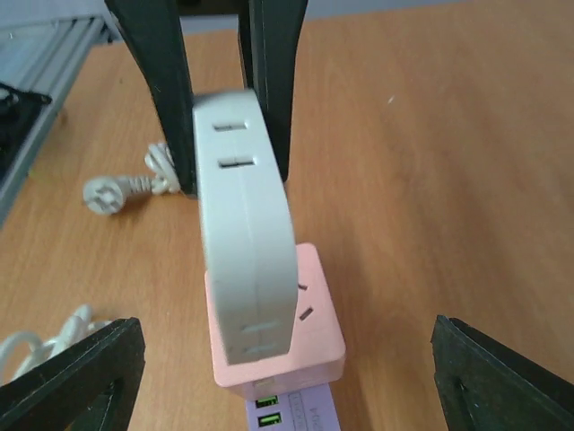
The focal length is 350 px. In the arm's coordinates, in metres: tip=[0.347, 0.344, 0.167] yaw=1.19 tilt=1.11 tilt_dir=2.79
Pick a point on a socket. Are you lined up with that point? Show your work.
Socket: at (314, 363)
Where the gripper would land if it went straight down: (286, 338)
Error right in the picture ≈ 0.008 m
Error up in the picture ≈ 0.010 m, ignoring height (the point only appears below the landing spot because of the viewpoint)
Picture right, in the arm's axes = (cos(yaw), sin(yaw)) = (cos(1.19), sin(1.19)) = (0.372, 0.928)
Picture up, in the arm's axes = (-sin(yaw), cos(yaw)) = (-0.928, 0.372)
Move = error right × picture right + error up × picture up = 0.008 × (0.372, 0.928) + 0.010 × (-0.928, 0.372) = (-0.006, 0.011) m
Goal = tip + move = (0.347, 0.344) + (-0.006, 0.011) = (0.341, 0.355) m
Distance to move = √((-0.006)² + 0.011²) = 0.013 m
Lined up (within 0.02 m)? 0.013 < 0.02, so yes
